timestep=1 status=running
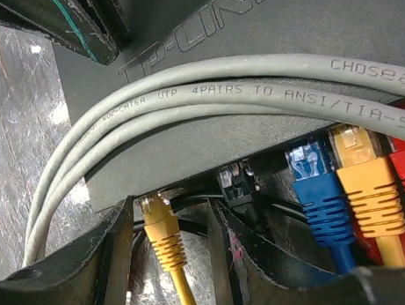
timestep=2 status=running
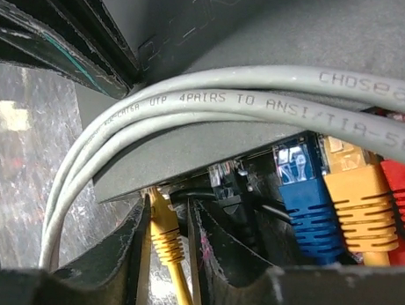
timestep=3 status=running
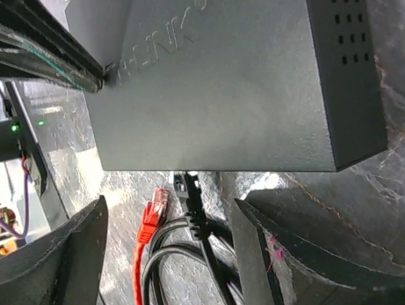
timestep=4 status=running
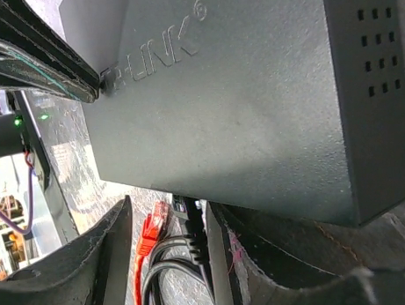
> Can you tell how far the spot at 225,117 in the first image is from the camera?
The depth is 11.8 cm.
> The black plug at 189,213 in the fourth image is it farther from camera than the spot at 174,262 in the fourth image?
No.
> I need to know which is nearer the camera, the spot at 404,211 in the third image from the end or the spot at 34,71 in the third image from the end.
The spot at 404,211 in the third image from the end, it seems.
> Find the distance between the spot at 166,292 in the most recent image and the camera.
About 22.5 cm from the camera.
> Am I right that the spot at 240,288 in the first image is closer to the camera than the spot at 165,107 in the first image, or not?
Yes.
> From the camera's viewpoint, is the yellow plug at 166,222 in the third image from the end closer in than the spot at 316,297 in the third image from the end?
No.
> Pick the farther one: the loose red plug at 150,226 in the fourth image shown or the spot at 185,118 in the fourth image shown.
the loose red plug at 150,226 in the fourth image shown
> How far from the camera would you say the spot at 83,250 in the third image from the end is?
Roughly 22.8 cm.
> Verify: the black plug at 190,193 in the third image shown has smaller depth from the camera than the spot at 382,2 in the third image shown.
No.
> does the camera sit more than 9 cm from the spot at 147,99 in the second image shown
Yes.
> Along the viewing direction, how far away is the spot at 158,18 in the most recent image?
10.8 cm, roughly.
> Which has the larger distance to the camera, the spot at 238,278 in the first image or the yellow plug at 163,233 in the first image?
The yellow plug at 163,233 in the first image, it's more distant.
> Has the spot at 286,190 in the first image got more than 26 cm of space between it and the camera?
No.
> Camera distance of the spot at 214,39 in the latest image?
Estimated at 9.0 cm.
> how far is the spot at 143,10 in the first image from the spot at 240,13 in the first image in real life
They're about 4.4 cm apart.
